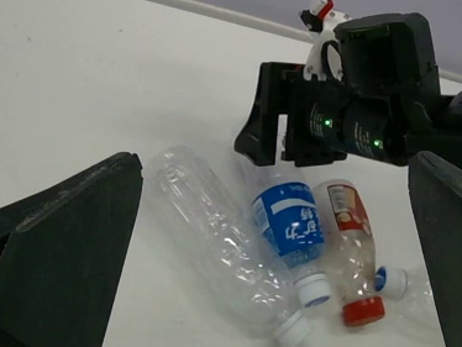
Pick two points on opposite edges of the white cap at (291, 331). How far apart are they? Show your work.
Real span: about 3.2 cm
Edge pixels: (279, 343), (307, 319)
Span in pixels = sqrt((307 - 279)^2 + (343 - 319)^2) = 37 px
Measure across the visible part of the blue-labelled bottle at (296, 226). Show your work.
Real span: about 5.6 cm
Edge pixels: (264, 234), (319, 221)
Span in pixels = sqrt((319 - 264)^2 + (234 - 221)^2) = 57 px
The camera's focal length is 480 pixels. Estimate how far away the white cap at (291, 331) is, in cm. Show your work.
Distance from the camera = focal length * real span / span in pixels = 480 * 3.2 / 37 = 41.5 cm
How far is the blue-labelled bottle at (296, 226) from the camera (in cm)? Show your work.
Distance from the camera = focal length * real span / span in pixels = 480 * 5.6 / 57 = 47.2 cm
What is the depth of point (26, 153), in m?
0.457
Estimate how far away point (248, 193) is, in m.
0.534
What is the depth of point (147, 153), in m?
0.516
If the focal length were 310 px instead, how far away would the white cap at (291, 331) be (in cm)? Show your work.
Distance from the camera = focal length * real span / span in pixels = 310 * 3.2 / 37 = 26.8 cm
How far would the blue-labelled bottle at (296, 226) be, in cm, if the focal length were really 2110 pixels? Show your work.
Distance from the camera = focal length * real span / span in pixels = 2110 * 5.6 / 57 = 207.3 cm
